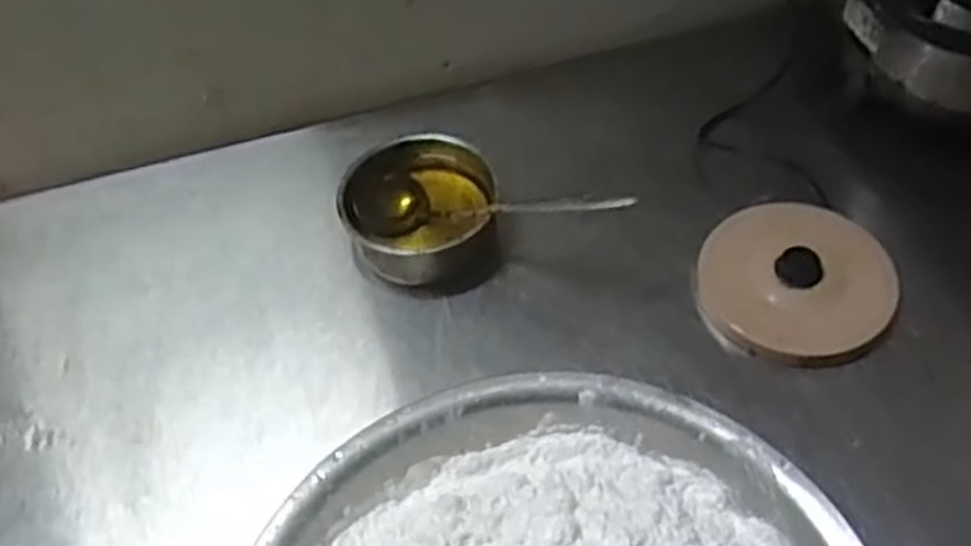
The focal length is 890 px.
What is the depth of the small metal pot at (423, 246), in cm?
77.9
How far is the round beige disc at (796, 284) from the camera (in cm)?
72.9
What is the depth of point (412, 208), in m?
0.758
